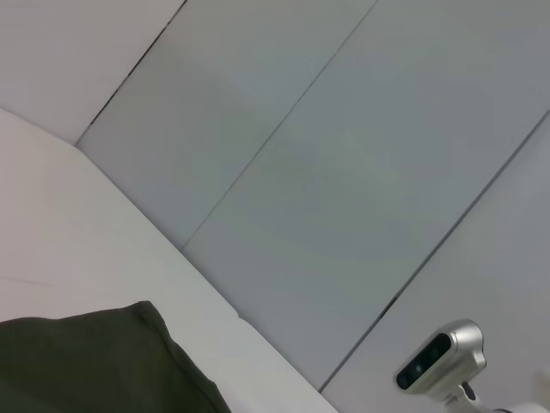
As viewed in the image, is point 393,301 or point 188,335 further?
point 393,301

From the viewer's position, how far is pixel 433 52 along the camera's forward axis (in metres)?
0.934

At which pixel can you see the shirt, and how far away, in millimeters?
(94, 361), 460 millimeters

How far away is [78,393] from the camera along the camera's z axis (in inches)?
15.90

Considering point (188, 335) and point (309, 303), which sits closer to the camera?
point (188, 335)

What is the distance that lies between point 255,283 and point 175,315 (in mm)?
275

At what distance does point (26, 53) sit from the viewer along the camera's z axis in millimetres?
985

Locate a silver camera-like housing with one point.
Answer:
(438,366)

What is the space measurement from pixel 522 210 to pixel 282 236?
399 millimetres

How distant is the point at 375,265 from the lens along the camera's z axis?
891 millimetres

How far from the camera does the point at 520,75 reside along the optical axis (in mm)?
873

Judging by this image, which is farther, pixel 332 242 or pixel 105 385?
pixel 332 242

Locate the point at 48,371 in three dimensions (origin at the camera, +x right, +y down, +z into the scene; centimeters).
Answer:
(-16.8, 12.2, 40.2)

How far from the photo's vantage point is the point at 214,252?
1011 millimetres

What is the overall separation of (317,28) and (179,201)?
0.439 meters

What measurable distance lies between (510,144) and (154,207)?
67.7 centimetres

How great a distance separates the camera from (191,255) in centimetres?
102.6

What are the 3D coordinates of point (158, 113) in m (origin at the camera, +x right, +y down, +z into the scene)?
(-0.238, -0.209, 1.131)

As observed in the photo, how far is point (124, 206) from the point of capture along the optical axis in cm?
103.1
